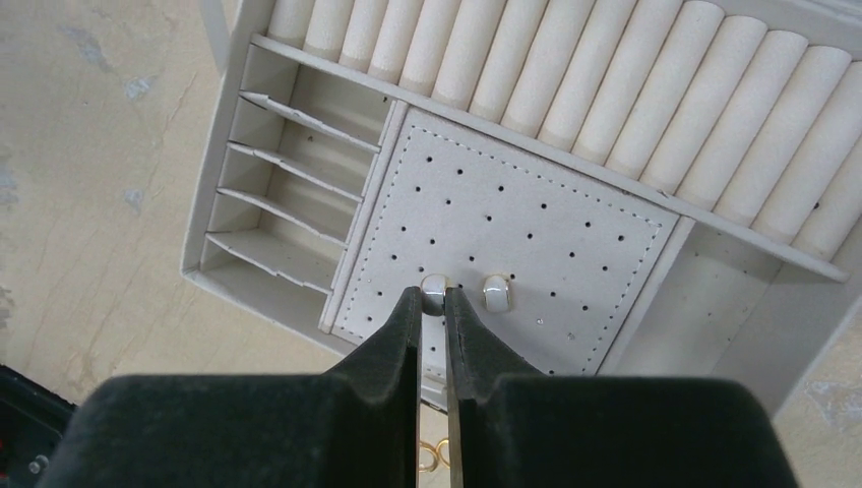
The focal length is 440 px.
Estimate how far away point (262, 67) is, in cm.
17.2
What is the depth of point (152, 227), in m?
0.285
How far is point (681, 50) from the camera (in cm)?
14.3
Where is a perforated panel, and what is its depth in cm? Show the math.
Pixel: (529, 203)
Opposite edges: (371, 219), (624, 317)
Span in pixels = √((624 − 371)² + (317 − 219)²) = 271 px
True span ≈ 10.0 cm
Depth = focal length × true span ÷ span in pixels = 440 × 10.0 ÷ 271 = 16.2 cm
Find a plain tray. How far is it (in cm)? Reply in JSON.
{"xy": [712, 295], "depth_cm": 17.9}
